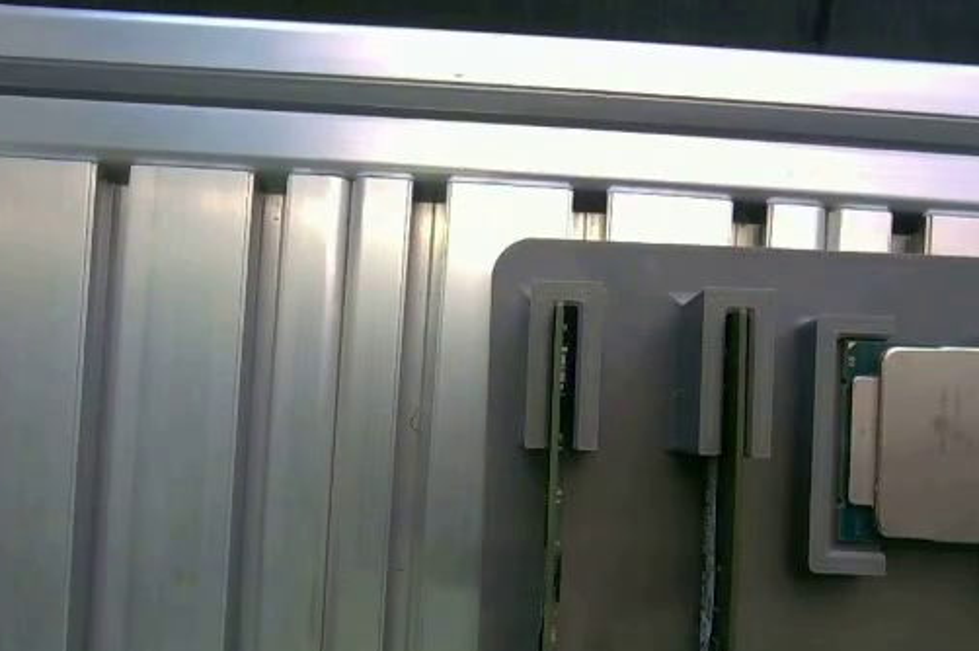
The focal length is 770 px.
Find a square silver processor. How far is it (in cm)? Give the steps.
Position in the image: (966, 410)
Endpoints: (958, 542), (967, 350)
Apparent size = √((967 − 958)² + (542 − 350)²) = 192 px
Real size ≈ 4.3 cm
Distance from the camera = focal length × real size / apparent size = 770 × 4.3 / 192 = 17.2 cm
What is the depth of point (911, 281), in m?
0.18
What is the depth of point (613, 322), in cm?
18.3
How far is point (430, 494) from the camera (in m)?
0.19
